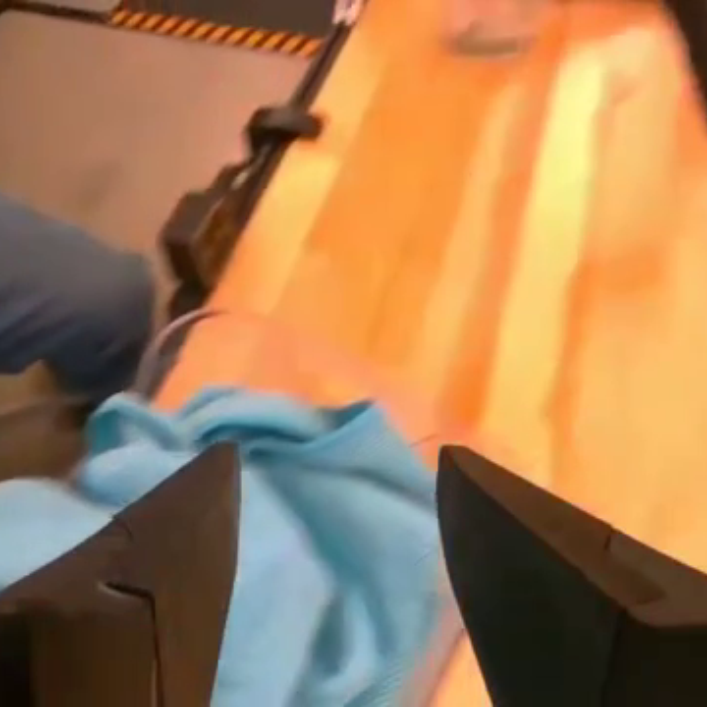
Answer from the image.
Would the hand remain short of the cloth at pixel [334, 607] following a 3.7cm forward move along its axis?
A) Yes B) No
A
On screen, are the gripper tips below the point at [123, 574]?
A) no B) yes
A
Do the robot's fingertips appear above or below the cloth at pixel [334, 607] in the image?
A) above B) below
A
